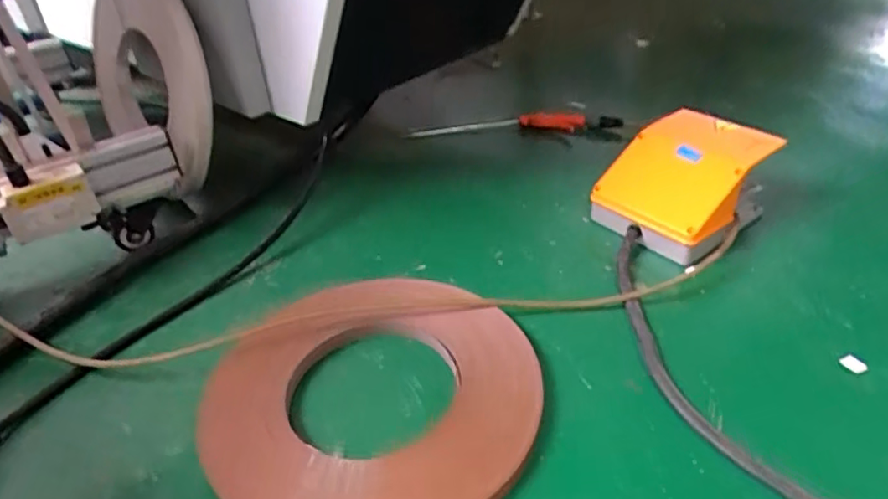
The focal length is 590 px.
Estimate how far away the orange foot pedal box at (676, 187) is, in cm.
92.3
